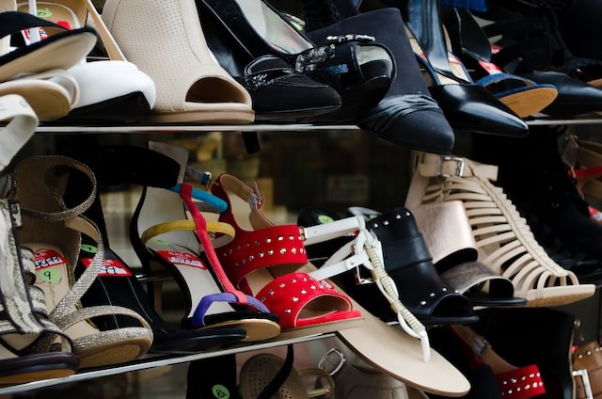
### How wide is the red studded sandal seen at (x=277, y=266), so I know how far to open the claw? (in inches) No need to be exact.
The true width of the red studded sandal seen at (x=277, y=266) is 3 inches.

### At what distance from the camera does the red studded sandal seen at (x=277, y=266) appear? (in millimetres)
The camera is separated from the red studded sandal seen at (x=277, y=266) by 1235 millimetres.

